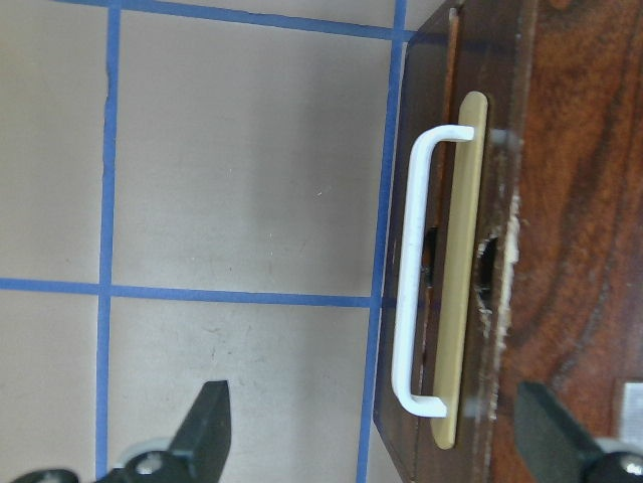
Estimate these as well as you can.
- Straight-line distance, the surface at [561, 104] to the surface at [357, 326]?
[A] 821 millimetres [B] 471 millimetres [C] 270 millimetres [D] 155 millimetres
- [C] 270 millimetres
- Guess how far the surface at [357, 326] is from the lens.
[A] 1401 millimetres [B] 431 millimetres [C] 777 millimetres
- [B] 431 millimetres
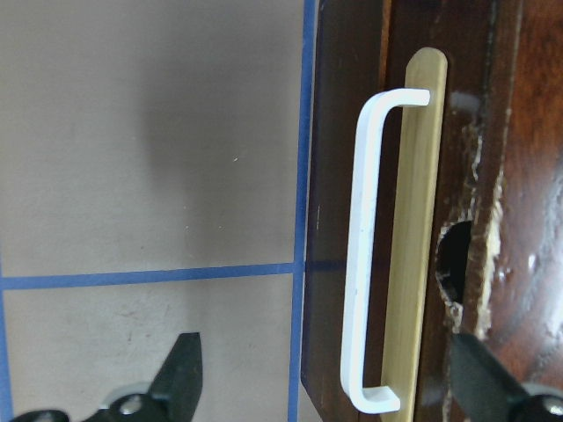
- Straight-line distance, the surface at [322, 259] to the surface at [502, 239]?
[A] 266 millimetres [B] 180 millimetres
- [B] 180 millimetres
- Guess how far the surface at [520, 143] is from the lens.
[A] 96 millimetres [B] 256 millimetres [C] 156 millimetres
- [C] 156 millimetres
